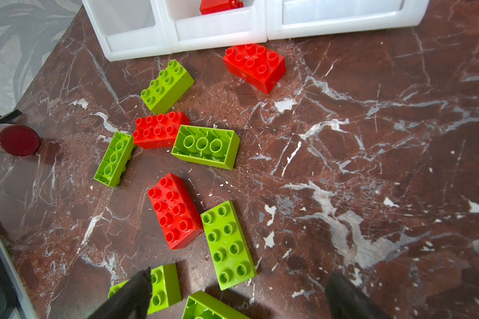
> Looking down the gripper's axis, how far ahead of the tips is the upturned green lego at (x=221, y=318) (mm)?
~25 mm.
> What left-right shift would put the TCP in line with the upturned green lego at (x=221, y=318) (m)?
Left by 0.010 m.
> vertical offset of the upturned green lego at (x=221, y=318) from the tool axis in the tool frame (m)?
Down by 0.079 m.
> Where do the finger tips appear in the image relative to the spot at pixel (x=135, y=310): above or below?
Above.
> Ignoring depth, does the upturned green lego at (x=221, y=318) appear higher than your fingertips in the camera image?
No.
